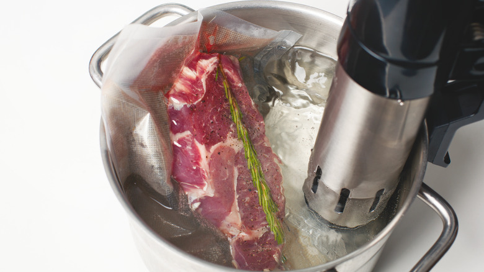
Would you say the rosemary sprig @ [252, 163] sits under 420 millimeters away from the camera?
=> nope
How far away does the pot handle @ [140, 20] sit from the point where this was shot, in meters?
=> 0.557 meters
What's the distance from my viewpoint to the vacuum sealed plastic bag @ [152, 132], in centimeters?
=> 54.3 centimeters
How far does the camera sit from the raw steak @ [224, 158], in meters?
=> 0.556 meters
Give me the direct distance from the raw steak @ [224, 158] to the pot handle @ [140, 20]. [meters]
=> 0.123 meters
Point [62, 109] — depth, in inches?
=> 26.6 inches
